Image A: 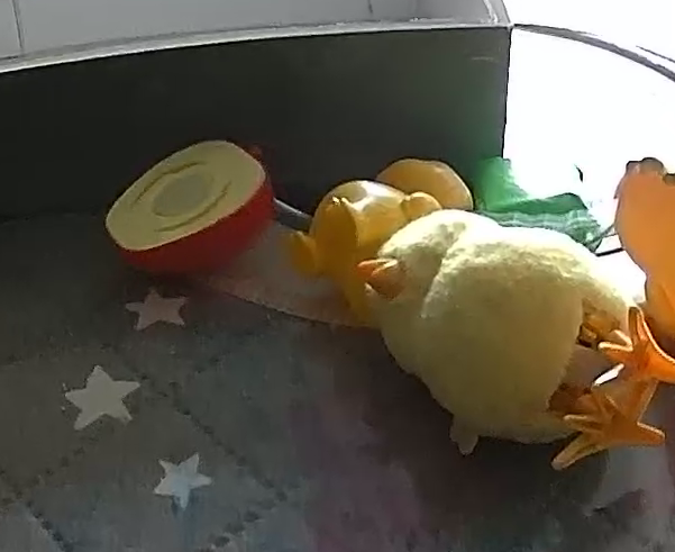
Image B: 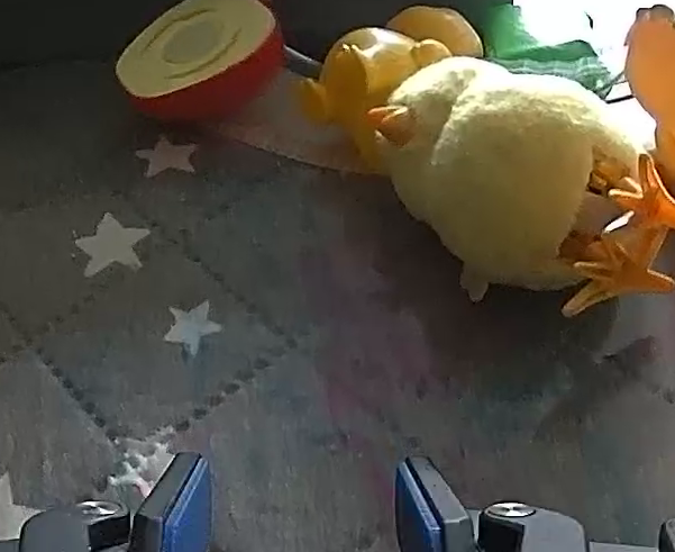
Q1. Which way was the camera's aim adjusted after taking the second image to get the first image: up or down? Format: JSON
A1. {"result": "up"}

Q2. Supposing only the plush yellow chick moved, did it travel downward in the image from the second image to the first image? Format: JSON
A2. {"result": "yes"}

